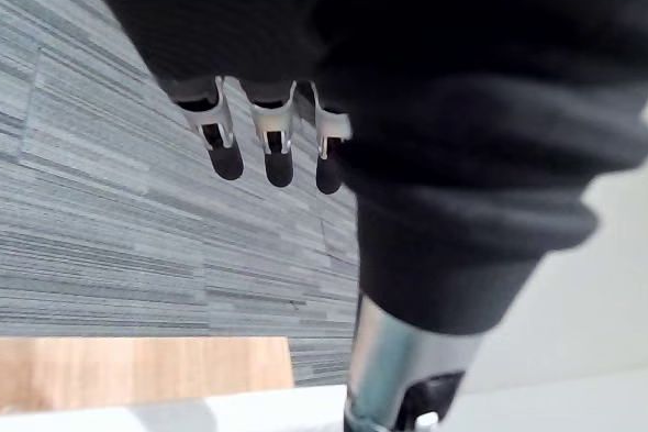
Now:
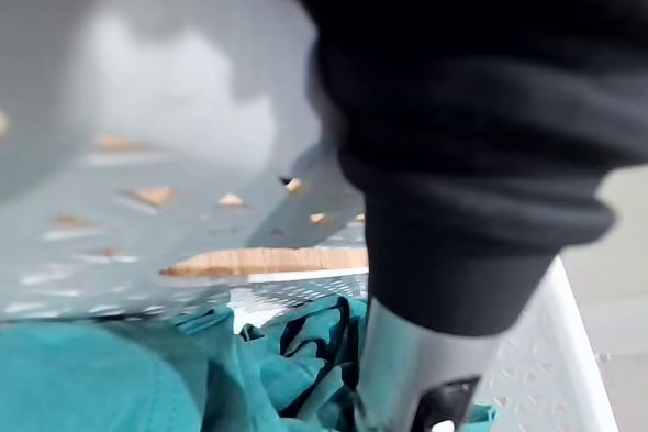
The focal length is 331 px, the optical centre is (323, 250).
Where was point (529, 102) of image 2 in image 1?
on the gripper
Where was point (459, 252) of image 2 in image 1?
on the gripper
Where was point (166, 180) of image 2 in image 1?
out of view
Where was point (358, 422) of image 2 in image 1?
on the gripper
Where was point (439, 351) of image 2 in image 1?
moved
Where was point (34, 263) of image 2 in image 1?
out of view
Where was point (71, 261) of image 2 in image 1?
out of view
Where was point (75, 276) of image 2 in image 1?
out of view
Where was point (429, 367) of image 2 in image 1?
moved
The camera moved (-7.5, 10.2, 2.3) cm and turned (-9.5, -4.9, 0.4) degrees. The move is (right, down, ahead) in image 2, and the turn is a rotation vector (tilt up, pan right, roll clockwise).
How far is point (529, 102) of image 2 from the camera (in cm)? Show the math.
In image 1: it moves with the camera, so can't triangulate
Estimated depth ≈ 4.4 cm
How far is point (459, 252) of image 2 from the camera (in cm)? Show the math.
In image 1: it moves with the camera, so can't triangulate
Estimated depth ≈ 6.1 cm
